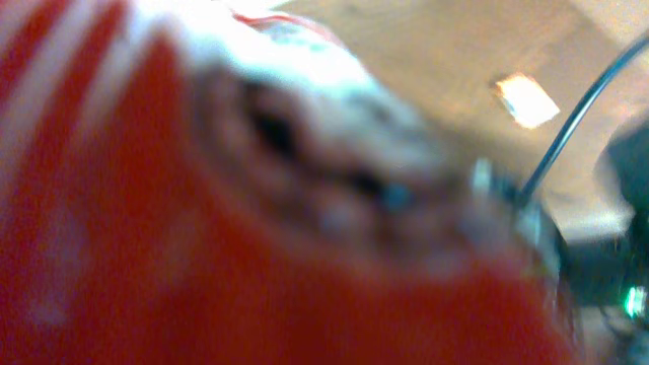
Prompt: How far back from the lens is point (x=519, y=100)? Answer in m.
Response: 0.581 metres

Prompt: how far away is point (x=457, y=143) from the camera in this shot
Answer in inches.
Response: 20.6 inches

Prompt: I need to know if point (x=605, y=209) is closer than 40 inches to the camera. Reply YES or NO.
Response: YES

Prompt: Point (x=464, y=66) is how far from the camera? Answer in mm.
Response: 583 millimetres

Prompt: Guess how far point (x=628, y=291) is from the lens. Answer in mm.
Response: 211 millimetres

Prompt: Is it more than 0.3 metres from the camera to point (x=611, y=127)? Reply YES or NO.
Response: YES

